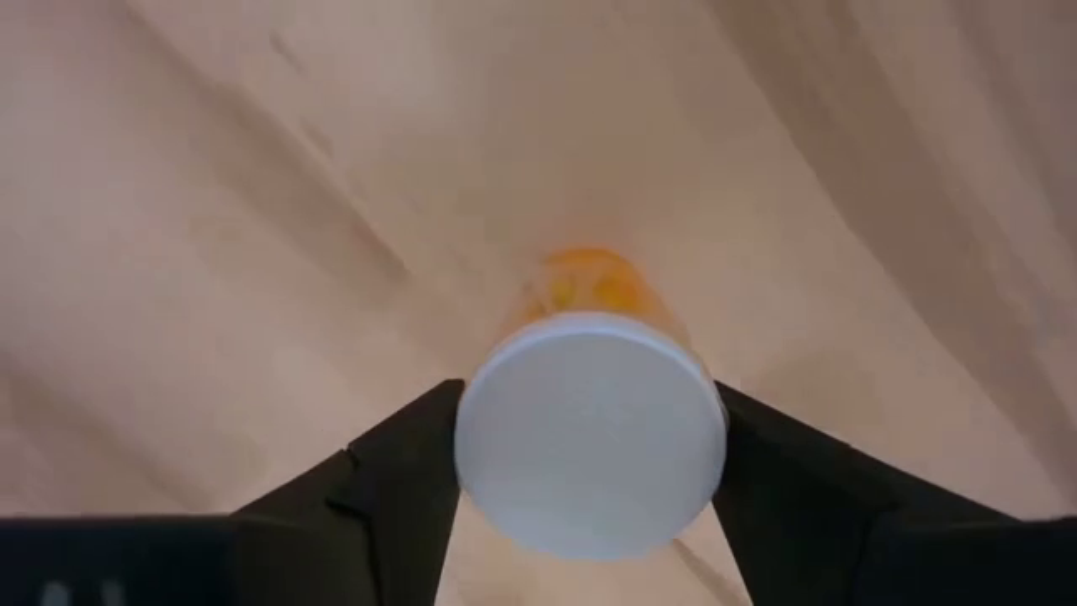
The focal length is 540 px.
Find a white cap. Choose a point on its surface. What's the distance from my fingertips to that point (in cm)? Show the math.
Where the fingertips would meet: pixel (588, 400), depth ≈ 10.9 cm
White cap: pixel (593, 418), depth ≈ 8.6 cm
Forward = object depth − fingertip depth = 8.6 − 10.9 = -2.3 cm
Right of the fingertips ≈ -0.1 cm
Down from the fingertips ≈ -0.1 cm
Total distance = √(forward² + right² + down²) = √((-2.3)² + (-0.1)² + (-0.1)²) = 2.3 cm
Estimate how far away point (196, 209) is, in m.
0.164
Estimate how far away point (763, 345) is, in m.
0.181
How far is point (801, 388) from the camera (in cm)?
18.8
